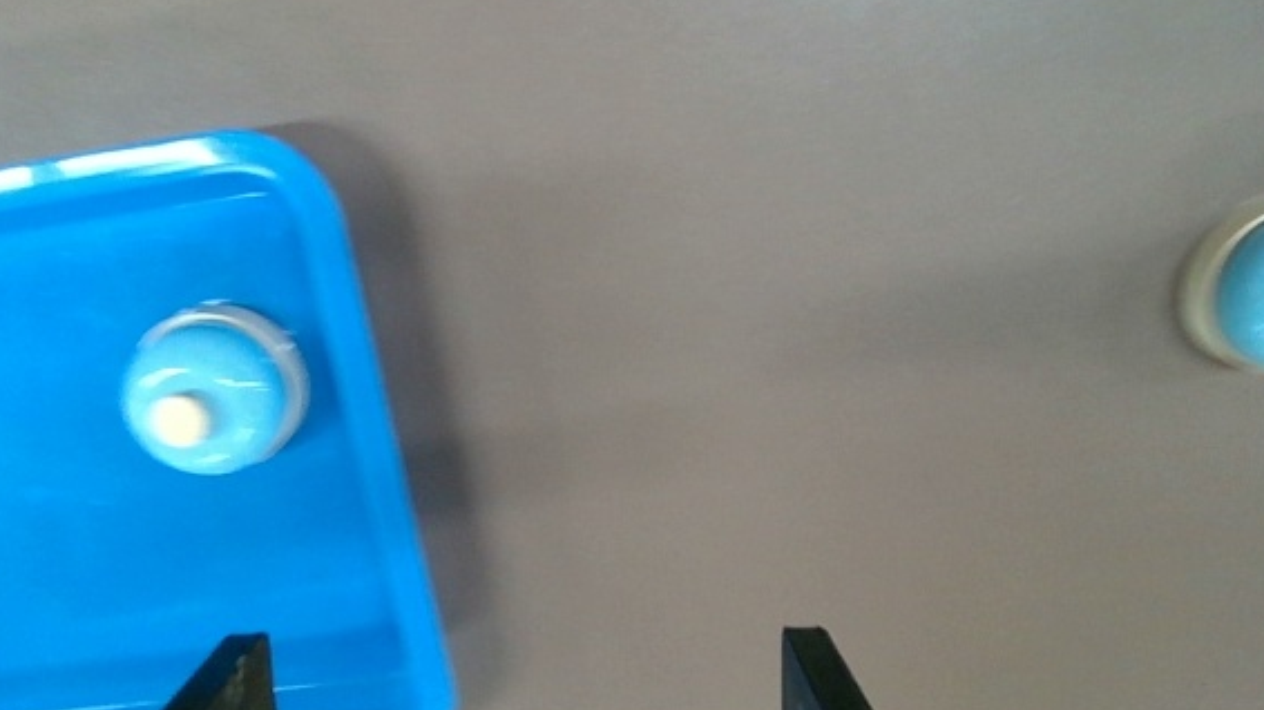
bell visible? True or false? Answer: true
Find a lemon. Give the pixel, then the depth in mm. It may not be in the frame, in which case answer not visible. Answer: not visible
